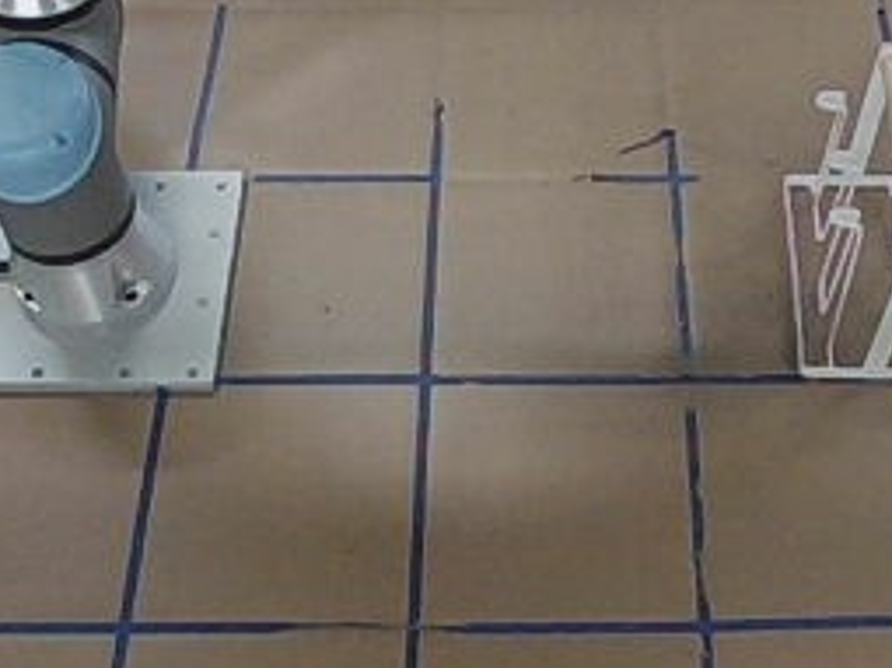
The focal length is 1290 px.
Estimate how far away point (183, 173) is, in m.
1.287
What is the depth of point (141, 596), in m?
1.080
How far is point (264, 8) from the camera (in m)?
1.416
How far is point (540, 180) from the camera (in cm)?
129.6
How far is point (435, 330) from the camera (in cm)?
120.5
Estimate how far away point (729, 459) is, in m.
1.137
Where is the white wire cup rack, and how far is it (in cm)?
(869, 274), 122.3 cm
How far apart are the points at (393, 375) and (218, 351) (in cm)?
16.4
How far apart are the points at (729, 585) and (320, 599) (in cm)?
34.1
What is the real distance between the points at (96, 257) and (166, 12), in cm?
41.6
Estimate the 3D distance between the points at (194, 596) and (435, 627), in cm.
20.6
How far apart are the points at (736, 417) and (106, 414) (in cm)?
56.6
